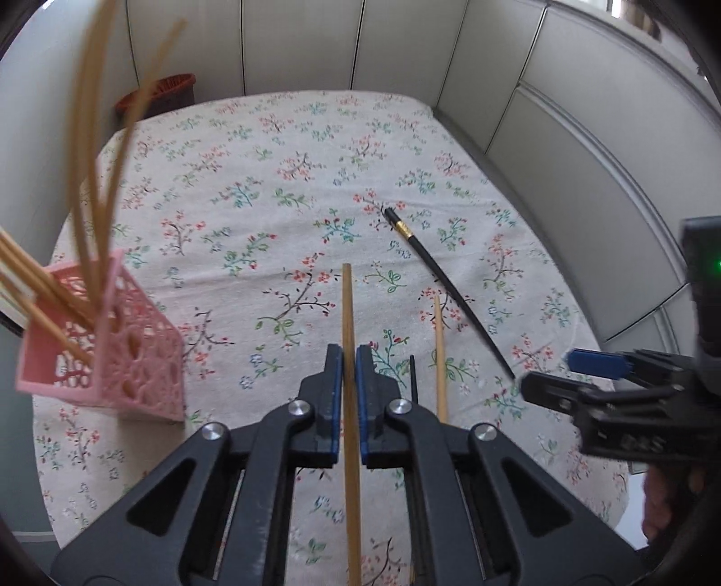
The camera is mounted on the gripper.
Of the two, the desk at [280, 149] and the pink basket at [135, 361], which is closest to the camera? The pink basket
How far does the surface at [257, 100] lie from the point of view of this shot? Approx. 37.4 cm
what's the gap in depth from the surface at [234, 330] to the surface at [422, 121] Approx. 20.3 cm
How far apart, point to point, are the pink basket at [135, 361] and the surface at [343, 89]? Approx. 110.0 cm
Camera distance of the surface at [559, 204]? Approx. 58.9 cm
What's the distance to the surface at [146, 175] from the camera position? Approx. 26.6 cm
Depth-wise, how much farther is the surface at [343, 89] than the surface at [132, 376]? Approx. 77.4 cm
